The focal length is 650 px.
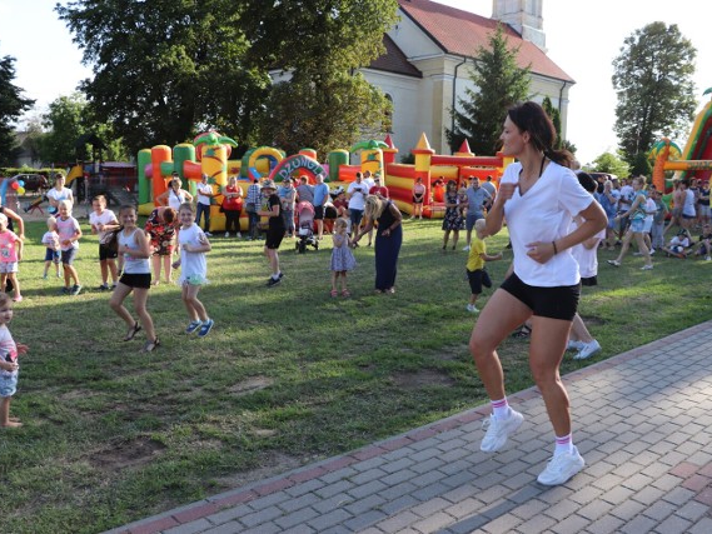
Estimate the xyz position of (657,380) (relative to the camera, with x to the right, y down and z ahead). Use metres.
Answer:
(2.84, 1.07, 6.10)

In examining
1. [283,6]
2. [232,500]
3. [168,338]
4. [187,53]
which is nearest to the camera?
[232,500]

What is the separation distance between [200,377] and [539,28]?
213 feet

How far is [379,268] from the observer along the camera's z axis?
10.4m

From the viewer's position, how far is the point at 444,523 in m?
3.52

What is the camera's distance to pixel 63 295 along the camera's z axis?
10141 millimetres

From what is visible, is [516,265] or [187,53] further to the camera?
[187,53]

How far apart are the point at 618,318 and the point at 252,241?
34.9 ft

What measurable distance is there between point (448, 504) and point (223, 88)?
3665cm

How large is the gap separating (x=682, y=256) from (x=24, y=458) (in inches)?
589

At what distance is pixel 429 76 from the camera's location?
4827 cm

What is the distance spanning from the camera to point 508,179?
154 inches

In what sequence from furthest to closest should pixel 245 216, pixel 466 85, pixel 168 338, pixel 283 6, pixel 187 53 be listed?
pixel 466 85 → pixel 187 53 → pixel 283 6 → pixel 245 216 → pixel 168 338

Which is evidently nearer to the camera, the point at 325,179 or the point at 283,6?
the point at 325,179

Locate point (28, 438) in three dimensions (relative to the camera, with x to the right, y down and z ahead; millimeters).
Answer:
(-2398, 1254, 4783)

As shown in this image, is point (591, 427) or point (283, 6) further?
point (283, 6)

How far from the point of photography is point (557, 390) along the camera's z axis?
3.83 metres

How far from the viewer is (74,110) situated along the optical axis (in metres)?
71.6

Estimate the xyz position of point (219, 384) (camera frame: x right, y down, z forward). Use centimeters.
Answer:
(-126, 109, 602)

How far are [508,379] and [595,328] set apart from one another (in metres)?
2.61

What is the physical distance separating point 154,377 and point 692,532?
463 cm

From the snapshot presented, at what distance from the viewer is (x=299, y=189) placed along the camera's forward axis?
17529 mm

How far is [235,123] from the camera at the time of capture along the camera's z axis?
3972 cm
